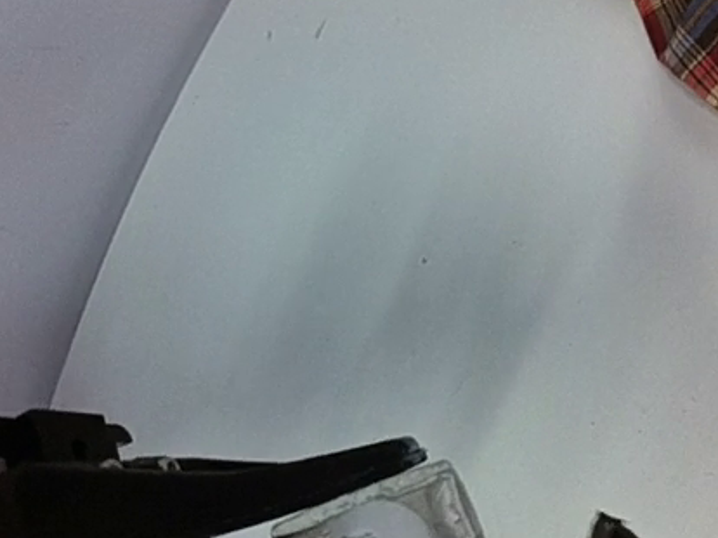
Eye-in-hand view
How much distance separates the camera from pixel (637, 245), in m? A rough figure will do. Digits only. -> 0.34
Distance of pixel (384, 373) from camera < 0.2 m? Write 1 for yes and 0 for no. -> 0
What depth does the camera see pixel (453, 103) at, in m? A rough figure will do. Digits only. -> 0.43
Roughly how far is pixel (313, 82) from pixel (231, 266) in the actual scene, in m? A rough figure will do. Digits only. -> 0.17
Any idea how far pixel (219, 450) is from pixel (384, 373), in m? A rough figure will do. Digits only. -> 0.15
Which one is deeper in the image, pixel (313, 82) or pixel (219, 450)? -> pixel (313, 82)
Which one is deeper in the image, pixel (231, 266) or pixel (441, 531)? -> pixel (231, 266)
Estimate the distance that separates pixel (637, 245) and pixel (441, 531). Report lengths in m. A rough figure will do. Digits only. -> 0.29
